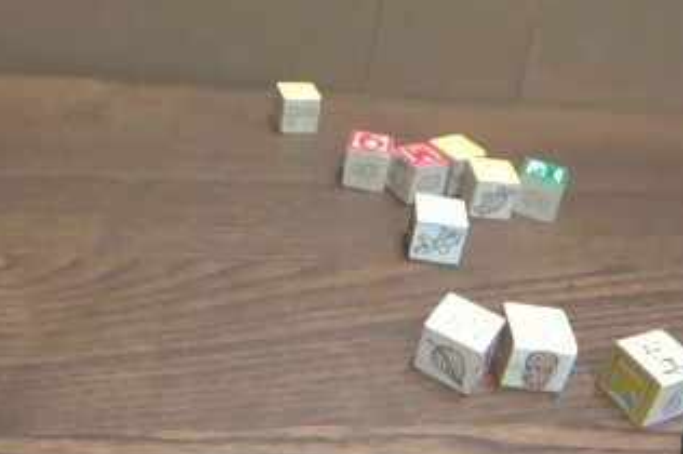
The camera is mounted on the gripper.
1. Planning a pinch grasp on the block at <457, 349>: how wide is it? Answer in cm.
3.4
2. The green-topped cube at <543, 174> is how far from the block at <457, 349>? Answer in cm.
19.1
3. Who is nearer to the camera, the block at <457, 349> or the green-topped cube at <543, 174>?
block
